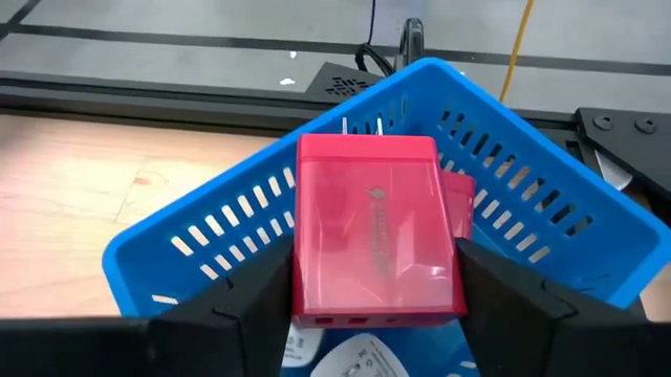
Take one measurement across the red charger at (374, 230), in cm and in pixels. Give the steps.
Real size ≈ 4.2 cm
Edge pixels: (296, 230), (450, 230)
Size in the image = 450 − 296 = 154 px
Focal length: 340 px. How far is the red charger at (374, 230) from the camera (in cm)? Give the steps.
Depth = focal length × real size ÷ size in the image = 340 × 4.2 ÷ 154 = 9.3 cm
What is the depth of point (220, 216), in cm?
12.8
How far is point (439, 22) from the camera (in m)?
1.487
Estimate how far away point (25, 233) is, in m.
0.176
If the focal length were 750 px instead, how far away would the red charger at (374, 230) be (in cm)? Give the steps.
Depth = focal length × real size ÷ size in the image = 750 × 4.2 ÷ 154 = 20.5 cm
